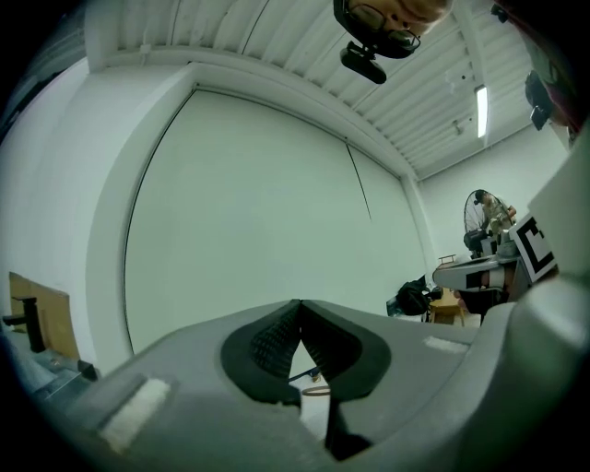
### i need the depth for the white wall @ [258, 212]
28.7 in.

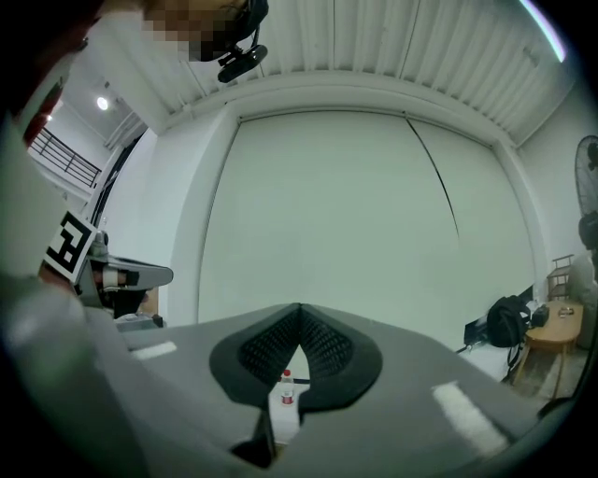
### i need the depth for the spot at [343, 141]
38.0 in.

